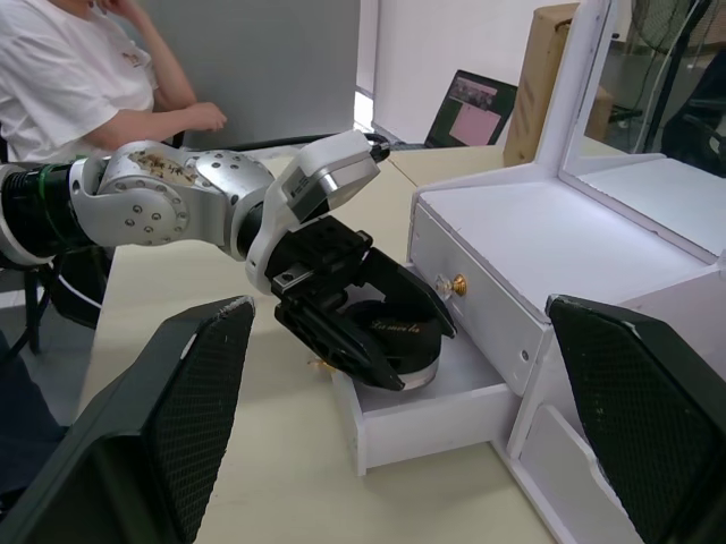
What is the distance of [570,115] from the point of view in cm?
34.6

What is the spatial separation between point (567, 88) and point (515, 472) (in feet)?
0.898

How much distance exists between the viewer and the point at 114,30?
107.5cm

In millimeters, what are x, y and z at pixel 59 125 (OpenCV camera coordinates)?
(-655, -305, 950)

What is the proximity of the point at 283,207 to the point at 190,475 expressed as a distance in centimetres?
18.6

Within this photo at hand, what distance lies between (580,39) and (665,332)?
0.314m

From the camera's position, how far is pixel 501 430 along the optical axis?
282mm

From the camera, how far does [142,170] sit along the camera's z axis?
27.3 cm

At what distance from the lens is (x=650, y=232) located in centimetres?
28.6

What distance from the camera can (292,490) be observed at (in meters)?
0.262

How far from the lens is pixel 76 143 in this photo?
38.98 inches

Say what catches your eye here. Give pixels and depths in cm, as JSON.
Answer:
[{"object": "open drawer", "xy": [425, 414], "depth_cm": 26.4}]

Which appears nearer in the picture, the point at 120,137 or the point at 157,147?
the point at 157,147

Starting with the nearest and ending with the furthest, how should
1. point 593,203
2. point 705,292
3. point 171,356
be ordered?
point 171,356
point 705,292
point 593,203

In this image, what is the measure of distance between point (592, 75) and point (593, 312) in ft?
0.999

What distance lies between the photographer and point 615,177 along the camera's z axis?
1.097ft

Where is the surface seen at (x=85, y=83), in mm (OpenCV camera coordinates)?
(-596, -393, 945)

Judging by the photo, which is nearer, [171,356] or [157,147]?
[171,356]
